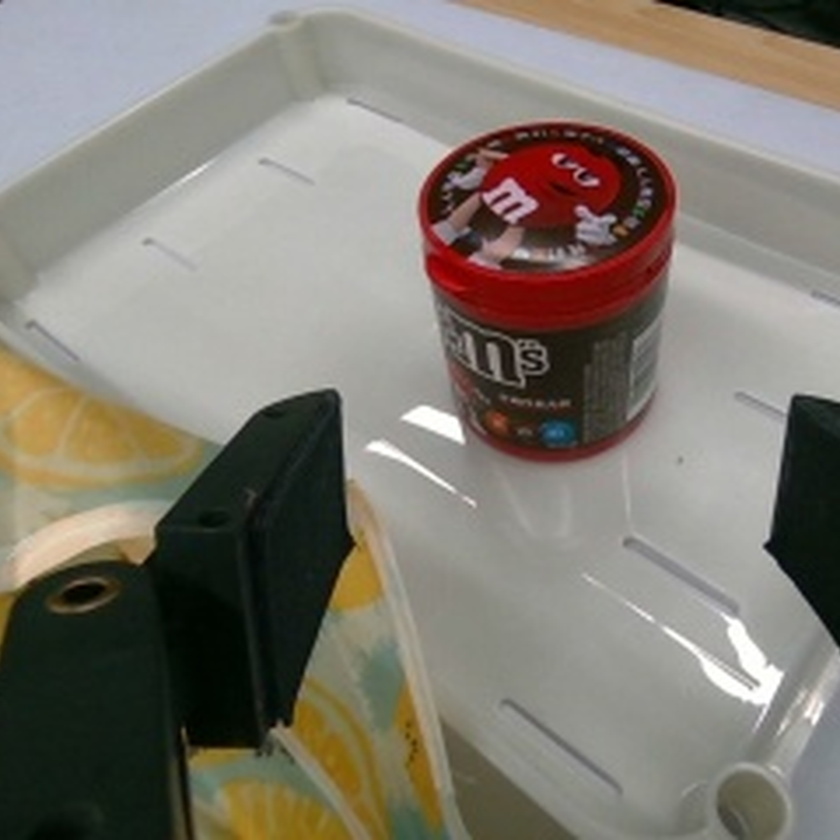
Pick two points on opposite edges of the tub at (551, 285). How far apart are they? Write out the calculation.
Real size ≈ 9.3 cm
Edges: (547, 124), (547, 460)
Apparent size = 460 - 124 = 336 px
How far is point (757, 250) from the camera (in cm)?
27.5
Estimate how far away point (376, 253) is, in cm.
29.4
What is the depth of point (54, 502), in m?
0.136
